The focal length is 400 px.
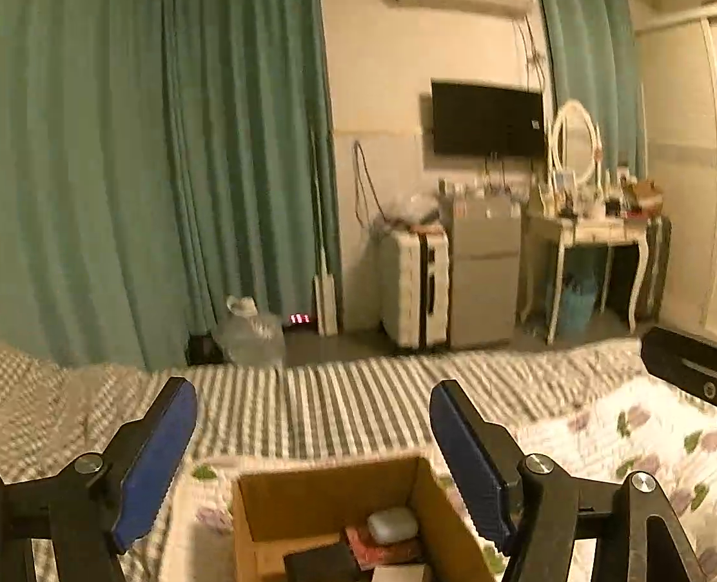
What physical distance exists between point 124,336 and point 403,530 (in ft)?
4.451

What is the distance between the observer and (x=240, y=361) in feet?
5.386

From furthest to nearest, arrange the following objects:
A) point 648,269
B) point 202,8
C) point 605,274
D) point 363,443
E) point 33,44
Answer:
point 605,274
point 648,269
point 202,8
point 33,44
point 363,443

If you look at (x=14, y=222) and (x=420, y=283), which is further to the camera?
(x=420, y=283)

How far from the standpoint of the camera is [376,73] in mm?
1941

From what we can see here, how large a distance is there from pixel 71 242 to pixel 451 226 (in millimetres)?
1603

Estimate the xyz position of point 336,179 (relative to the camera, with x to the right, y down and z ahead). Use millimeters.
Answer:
(-115, -607, 2110)

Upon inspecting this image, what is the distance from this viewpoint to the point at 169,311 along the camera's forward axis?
1.824 metres

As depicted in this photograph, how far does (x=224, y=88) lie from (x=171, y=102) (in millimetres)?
302

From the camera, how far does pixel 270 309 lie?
233.2cm

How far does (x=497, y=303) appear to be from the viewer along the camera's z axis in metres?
2.023

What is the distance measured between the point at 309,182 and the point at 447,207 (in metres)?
0.778

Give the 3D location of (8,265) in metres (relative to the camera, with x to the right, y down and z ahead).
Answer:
(-0.902, -0.061, 0.736)

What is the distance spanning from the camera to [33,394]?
513 millimetres

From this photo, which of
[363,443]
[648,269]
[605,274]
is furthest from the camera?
[605,274]

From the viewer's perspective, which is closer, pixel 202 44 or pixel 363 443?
pixel 363 443

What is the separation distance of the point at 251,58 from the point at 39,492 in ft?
7.517

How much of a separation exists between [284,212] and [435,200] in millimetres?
832

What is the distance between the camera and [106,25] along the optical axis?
3.617ft

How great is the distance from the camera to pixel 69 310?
1.015 meters

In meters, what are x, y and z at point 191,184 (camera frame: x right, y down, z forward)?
(-0.919, -0.597, 2.013)

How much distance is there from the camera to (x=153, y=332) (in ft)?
5.273
